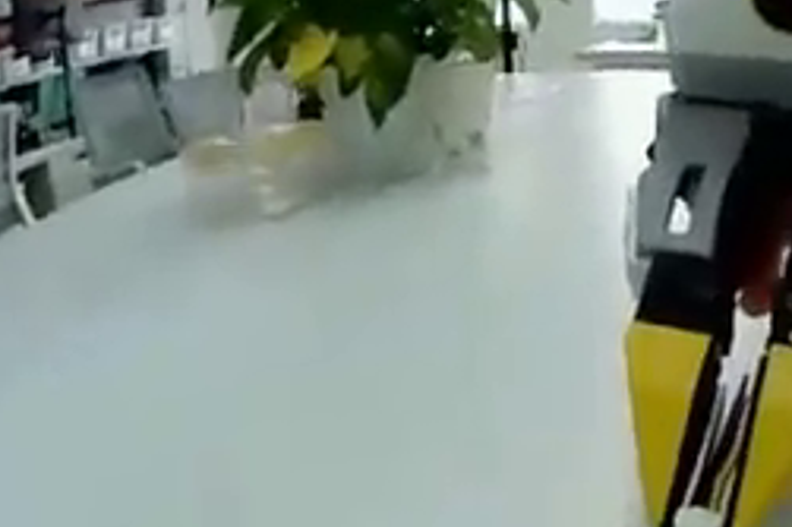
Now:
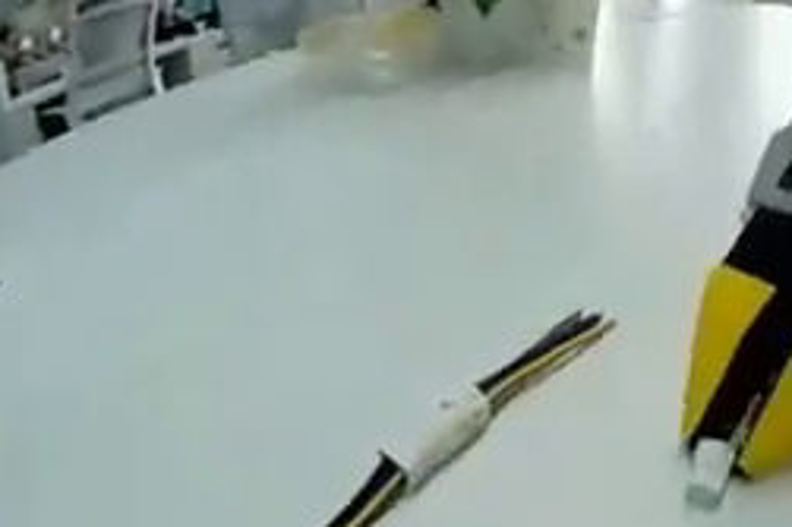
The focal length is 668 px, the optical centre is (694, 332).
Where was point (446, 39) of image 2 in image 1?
[344, 152]
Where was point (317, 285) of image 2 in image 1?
[322, 482]
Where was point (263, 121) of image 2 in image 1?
[163, 258]
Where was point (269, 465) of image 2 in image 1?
out of view
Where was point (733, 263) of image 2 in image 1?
moved
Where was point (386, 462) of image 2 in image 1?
out of view
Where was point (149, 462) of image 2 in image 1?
out of view
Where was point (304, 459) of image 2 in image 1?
out of view
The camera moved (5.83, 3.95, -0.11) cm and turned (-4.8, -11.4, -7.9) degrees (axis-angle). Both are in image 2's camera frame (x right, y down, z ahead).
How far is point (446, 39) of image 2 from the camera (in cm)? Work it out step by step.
Match in image 1: (344, 152)
Lens distortion: too large to triangulate
Depth ≈ 62.3 cm
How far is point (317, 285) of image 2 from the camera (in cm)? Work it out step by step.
Match in image 1: (322, 482)
Lens distortion: too large to triangulate
Depth ≈ 24.5 cm
